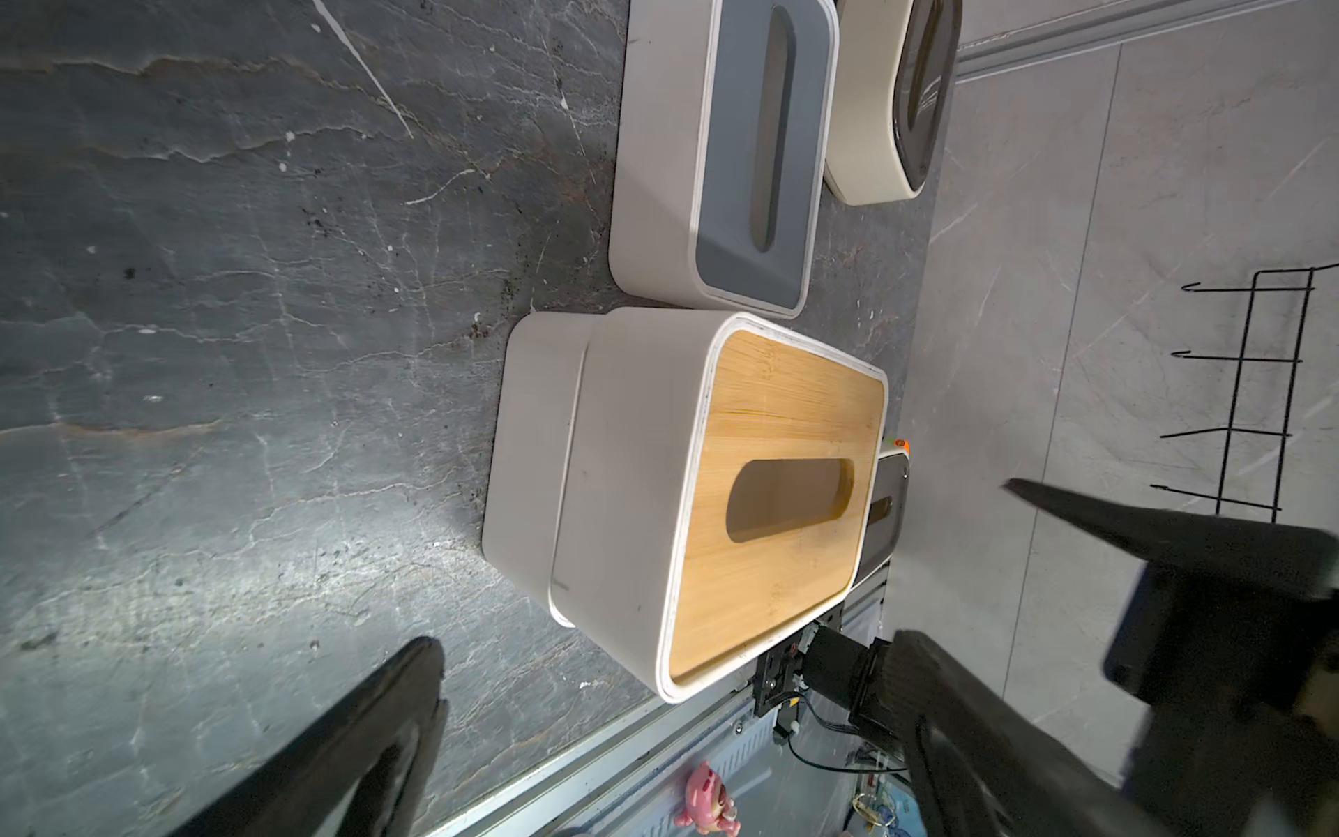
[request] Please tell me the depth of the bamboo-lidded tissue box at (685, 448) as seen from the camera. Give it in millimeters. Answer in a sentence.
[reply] The estimated depth of the bamboo-lidded tissue box at (685, 448) from the camera is 142 millimeters.
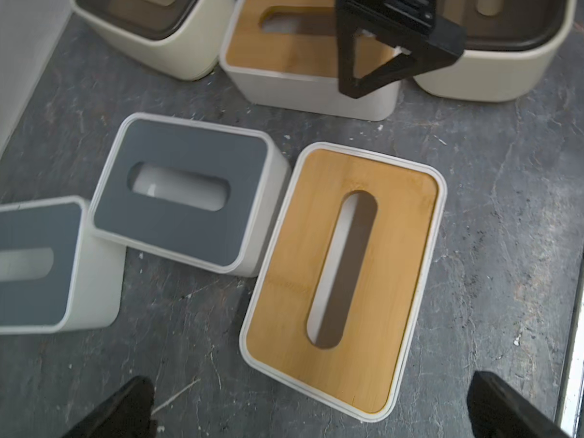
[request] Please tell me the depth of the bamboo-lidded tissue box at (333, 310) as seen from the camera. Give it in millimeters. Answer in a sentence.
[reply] The estimated depth of the bamboo-lidded tissue box at (333, 310) from the camera is 242 millimeters.
